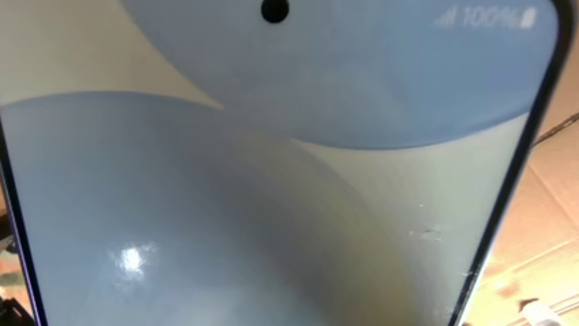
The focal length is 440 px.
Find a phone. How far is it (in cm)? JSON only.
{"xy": [264, 131], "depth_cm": 6.3}
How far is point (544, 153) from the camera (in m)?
0.77
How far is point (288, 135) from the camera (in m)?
0.06
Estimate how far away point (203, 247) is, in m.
0.07
